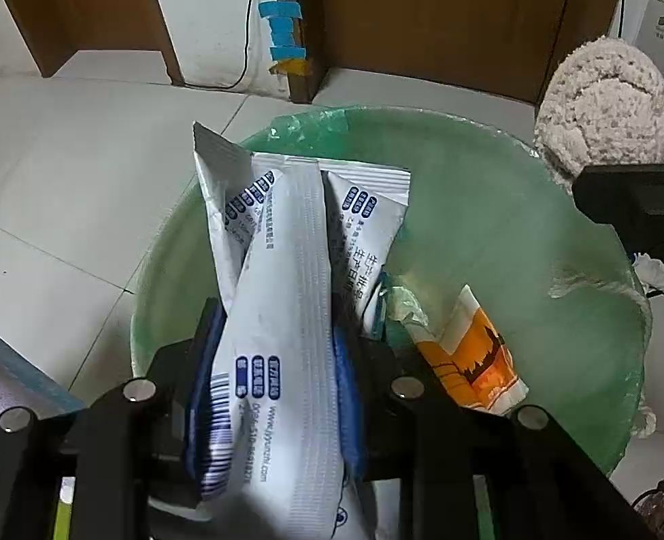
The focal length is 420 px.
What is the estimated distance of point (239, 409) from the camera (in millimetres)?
82

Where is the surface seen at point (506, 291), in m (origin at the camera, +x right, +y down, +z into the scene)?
(0.118, 0.017, 0.266)

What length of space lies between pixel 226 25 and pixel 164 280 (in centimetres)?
121.6

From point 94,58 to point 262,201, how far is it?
2049mm

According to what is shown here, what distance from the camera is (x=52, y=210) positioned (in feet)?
3.697

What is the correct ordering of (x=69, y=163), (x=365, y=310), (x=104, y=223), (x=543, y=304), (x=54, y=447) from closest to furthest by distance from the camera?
1. (x=54, y=447)
2. (x=365, y=310)
3. (x=543, y=304)
4. (x=104, y=223)
5. (x=69, y=163)

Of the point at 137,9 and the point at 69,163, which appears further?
the point at 137,9

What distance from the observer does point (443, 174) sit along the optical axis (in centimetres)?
26.2

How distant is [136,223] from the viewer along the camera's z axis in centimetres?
109.8

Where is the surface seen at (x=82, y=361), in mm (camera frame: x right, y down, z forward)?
(-609, 250, 895)

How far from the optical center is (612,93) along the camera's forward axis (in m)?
0.090

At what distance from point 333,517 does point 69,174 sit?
1486 millimetres

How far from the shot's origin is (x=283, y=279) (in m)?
0.104

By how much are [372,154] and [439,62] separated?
49.34 inches

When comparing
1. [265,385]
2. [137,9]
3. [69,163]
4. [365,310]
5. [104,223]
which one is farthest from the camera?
[137,9]

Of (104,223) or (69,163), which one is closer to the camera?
(104,223)

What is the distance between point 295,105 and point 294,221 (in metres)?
1.312

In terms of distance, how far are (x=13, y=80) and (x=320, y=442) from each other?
2450mm

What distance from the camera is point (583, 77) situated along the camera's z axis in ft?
0.323

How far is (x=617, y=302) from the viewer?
0.583ft

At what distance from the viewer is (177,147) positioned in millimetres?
1239

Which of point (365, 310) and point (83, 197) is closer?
point (365, 310)

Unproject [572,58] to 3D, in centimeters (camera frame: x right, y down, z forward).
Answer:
(7.9, -6.2, 10.4)
